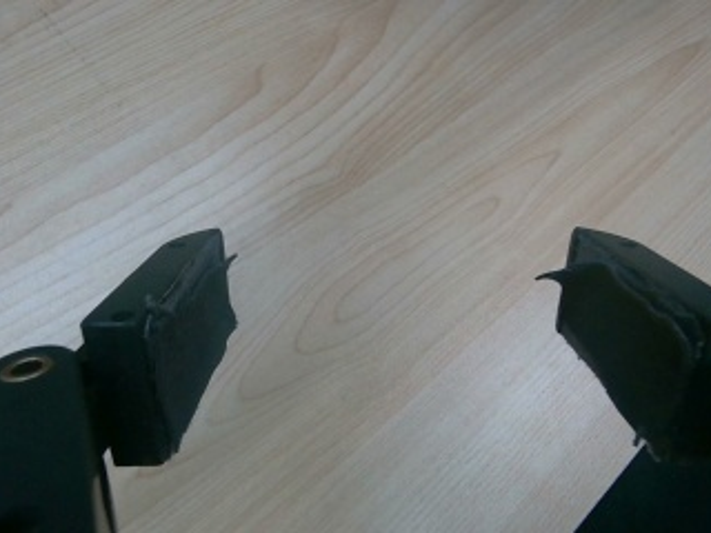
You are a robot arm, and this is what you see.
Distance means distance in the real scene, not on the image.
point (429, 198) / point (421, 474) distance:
13cm.
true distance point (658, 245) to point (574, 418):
11cm.
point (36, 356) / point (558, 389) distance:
21cm.
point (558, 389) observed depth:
22cm.
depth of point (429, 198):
24cm.
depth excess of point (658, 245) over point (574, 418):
4cm.
